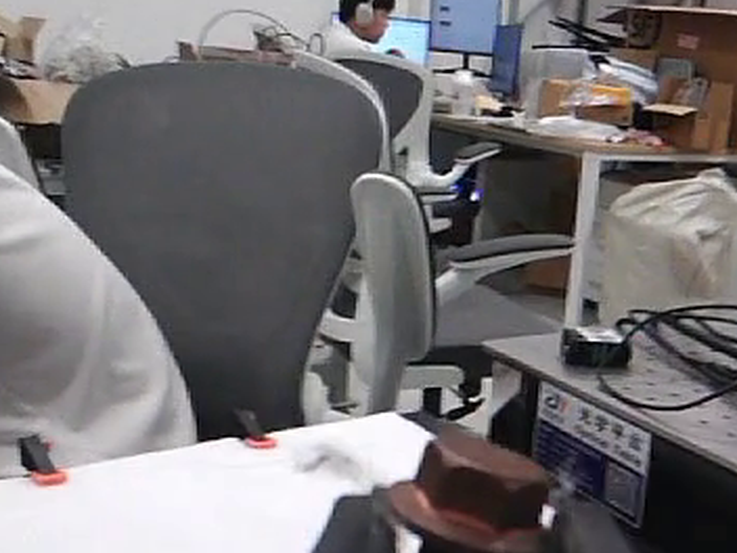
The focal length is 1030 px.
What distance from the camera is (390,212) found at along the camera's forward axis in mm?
1101

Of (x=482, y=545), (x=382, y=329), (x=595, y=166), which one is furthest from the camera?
(x=595, y=166)

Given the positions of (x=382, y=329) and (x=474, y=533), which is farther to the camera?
(x=382, y=329)

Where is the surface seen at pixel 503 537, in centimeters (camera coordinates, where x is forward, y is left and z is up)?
(11.1, -1.5, -2.9)

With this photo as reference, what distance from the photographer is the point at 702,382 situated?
0.751 meters

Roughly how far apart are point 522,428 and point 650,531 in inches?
6.02

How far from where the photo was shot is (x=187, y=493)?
66.3cm

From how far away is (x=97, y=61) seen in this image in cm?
247.9

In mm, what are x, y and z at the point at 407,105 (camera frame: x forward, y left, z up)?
(3100, -119, 515)

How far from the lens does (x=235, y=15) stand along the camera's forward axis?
11.719 feet

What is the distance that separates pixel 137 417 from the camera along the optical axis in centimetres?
102.0

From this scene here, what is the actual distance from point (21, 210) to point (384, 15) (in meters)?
2.919

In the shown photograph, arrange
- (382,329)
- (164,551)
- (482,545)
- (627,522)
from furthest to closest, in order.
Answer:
(382,329), (627,522), (164,551), (482,545)

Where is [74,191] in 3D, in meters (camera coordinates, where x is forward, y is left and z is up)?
(1.243, 0.341, 0.098)

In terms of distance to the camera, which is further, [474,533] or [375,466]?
[375,466]

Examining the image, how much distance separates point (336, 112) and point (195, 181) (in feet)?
0.597

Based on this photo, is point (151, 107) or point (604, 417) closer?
point (604, 417)

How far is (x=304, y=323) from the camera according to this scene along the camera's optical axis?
1.171 meters

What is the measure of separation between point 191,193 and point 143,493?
1.981 ft

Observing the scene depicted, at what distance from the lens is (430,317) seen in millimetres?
1171

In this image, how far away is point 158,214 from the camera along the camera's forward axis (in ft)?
3.981

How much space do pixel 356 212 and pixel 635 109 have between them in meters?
2.657

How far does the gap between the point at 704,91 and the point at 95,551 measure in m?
3.369
